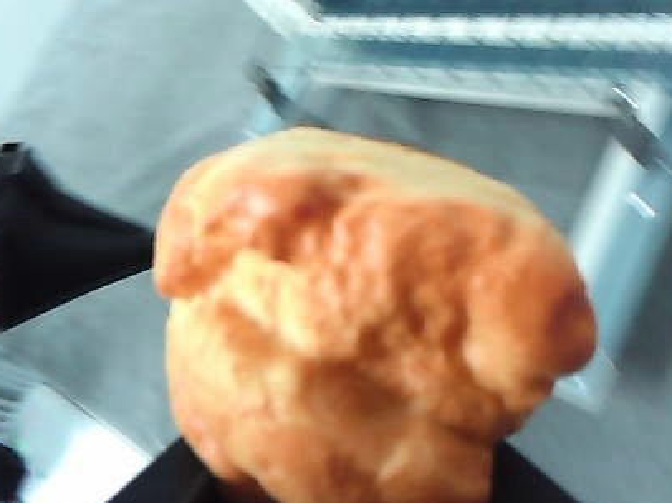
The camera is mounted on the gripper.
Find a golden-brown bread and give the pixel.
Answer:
x=363, y=326
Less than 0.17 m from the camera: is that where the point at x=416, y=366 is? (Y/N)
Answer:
Y
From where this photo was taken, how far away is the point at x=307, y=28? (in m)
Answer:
~0.501 m
